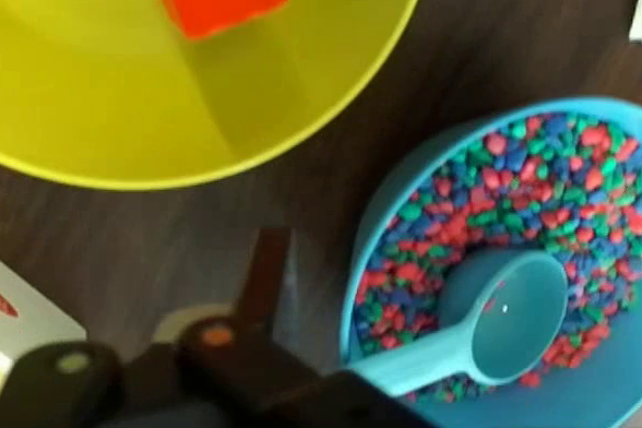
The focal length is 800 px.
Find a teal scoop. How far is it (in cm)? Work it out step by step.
Location: (522, 320)
Endpoints: (439, 299), (511, 381)
Apparent size = √((511 − 439)² + (381 − 299)²) = 109 px
Physical size ≈ 4.9 cm
Depth = focal length × physical size ÷ apparent size = 800 × 4.9 ÷ 109 = 36.0 cm
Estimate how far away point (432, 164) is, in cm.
28.6
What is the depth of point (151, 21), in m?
0.291
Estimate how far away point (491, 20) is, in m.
0.346
